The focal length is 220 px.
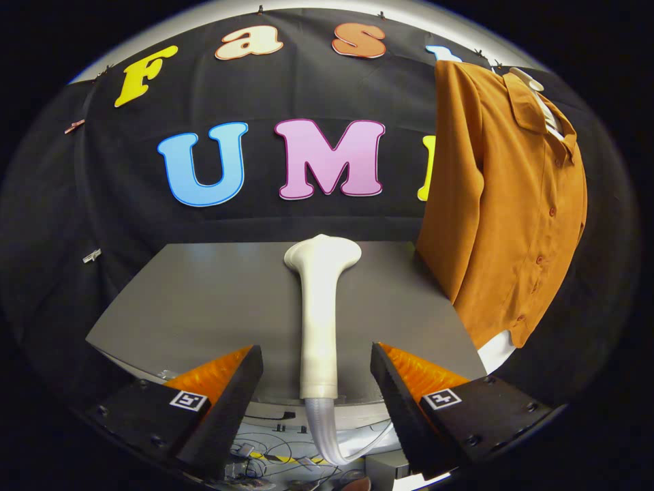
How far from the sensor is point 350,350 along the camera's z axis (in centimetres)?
21.1

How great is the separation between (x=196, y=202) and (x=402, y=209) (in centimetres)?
72.6

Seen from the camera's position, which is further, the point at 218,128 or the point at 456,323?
the point at 218,128

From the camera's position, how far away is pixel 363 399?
6.16 inches

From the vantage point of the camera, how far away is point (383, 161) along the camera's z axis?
0.68 m

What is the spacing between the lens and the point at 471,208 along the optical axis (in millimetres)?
216

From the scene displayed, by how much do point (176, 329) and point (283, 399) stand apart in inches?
6.73

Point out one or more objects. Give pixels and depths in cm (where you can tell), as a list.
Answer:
- grey table (205, 307): 26.0 cm
- white steamer (319, 320): 21.5 cm
- orange shirt (511, 204)
- clear ribbed hose (324, 429)

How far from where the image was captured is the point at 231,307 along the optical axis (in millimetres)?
263

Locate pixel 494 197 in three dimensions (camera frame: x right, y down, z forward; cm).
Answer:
(20.5, -7.0, 21.0)

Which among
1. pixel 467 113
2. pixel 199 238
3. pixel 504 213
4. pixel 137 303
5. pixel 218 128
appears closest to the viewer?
pixel 467 113

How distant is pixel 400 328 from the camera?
0.776 feet

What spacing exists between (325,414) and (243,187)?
0.70 m

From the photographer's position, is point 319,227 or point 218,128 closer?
point 218,128

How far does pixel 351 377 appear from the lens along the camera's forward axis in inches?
7.12

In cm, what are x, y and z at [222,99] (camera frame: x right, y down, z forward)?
(-31.1, -51.8, 48.3)

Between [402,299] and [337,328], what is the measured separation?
0.10 meters

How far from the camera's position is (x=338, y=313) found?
0.26 metres
